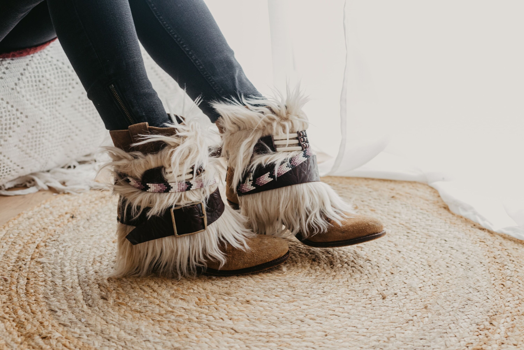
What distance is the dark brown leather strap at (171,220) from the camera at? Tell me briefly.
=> About 718 mm.
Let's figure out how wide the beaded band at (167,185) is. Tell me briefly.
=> Probably around 14 mm.
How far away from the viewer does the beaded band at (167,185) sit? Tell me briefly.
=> 710 mm or so.
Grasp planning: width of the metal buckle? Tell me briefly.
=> Roughly 50 mm.
